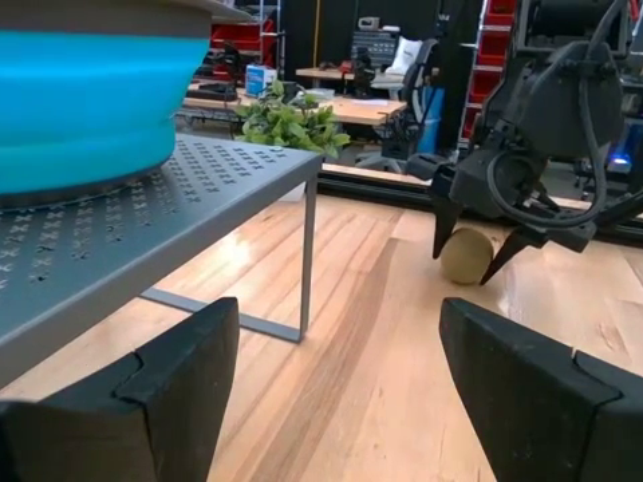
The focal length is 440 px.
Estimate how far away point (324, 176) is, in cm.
72.4
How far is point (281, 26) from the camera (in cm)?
435.8
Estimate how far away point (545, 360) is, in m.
0.071
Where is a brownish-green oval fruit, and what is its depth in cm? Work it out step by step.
Location: (468, 249)
Edges: (453, 282), (478, 232)
Apparent span = sqrt((478 - 453)**2 + (282 - 232)**2) = 56 px
Actual span ~ 5.8 cm
Depth = focal length * actual span / apparent span = 440 * 5.8 / 56 = 45.6 cm
